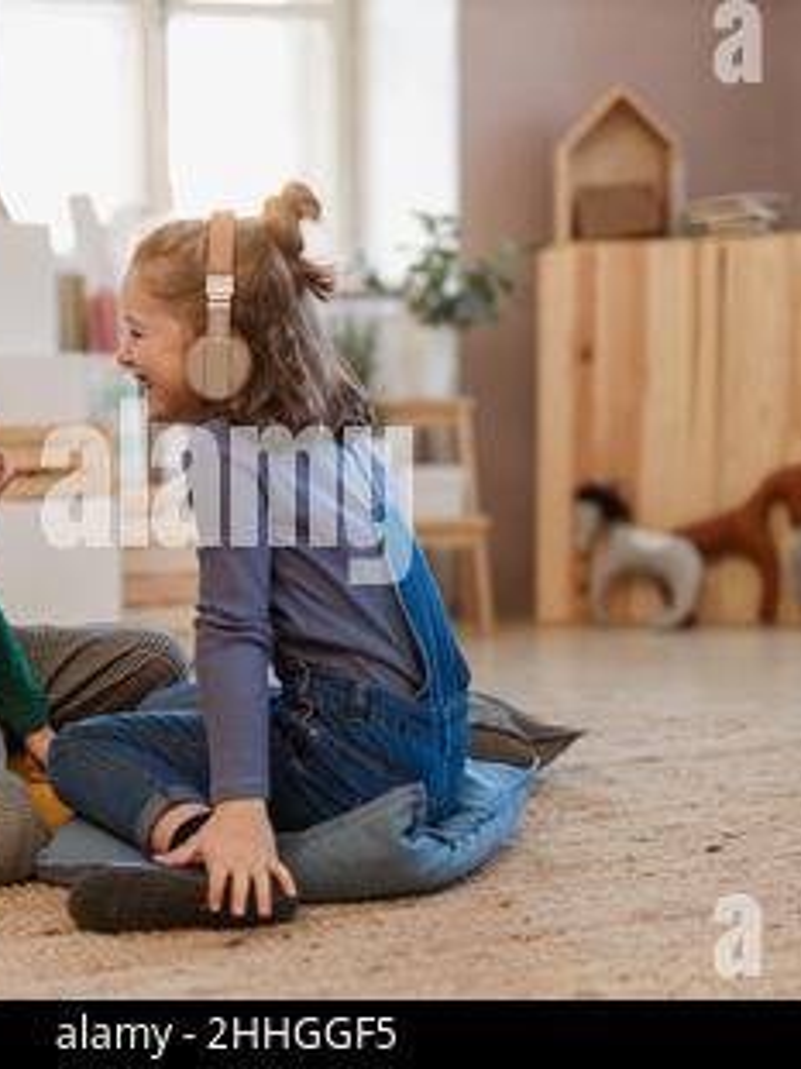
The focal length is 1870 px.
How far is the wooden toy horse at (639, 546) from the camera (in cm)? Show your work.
Opposite edges: (603, 482), (603, 620)
Actual size ≈ 24.9 cm
Size in pixels = 620 − 482 = 138 px
Distance = focal length × actual size ÷ size in pixels = 1870 × 24.9 ÷ 138 = 337.4 cm
